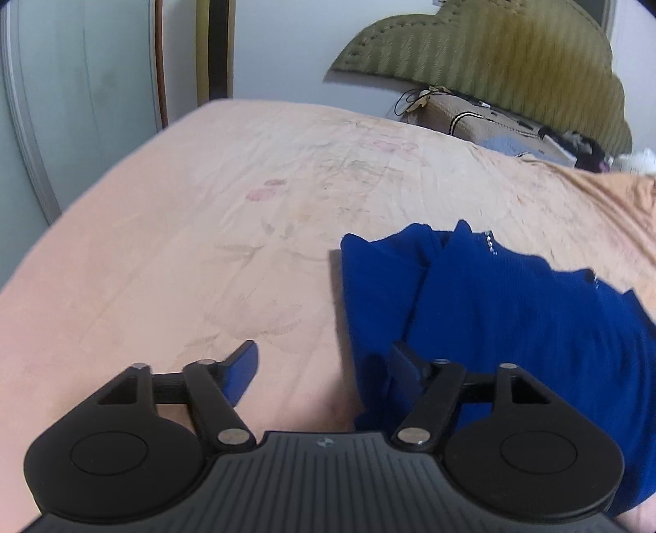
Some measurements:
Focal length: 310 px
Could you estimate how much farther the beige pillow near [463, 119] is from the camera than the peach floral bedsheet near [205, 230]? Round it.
The beige pillow near [463, 119] is farther by 58cm.
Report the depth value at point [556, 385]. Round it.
17cm.
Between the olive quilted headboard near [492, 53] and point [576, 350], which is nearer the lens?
Going with point [576, 350].
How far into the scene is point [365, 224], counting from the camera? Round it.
That's 29cm.
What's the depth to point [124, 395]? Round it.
It's 8cm away.
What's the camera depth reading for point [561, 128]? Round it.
I'd estimate 115cm.
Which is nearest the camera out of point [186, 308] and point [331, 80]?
That's point [186, 308].
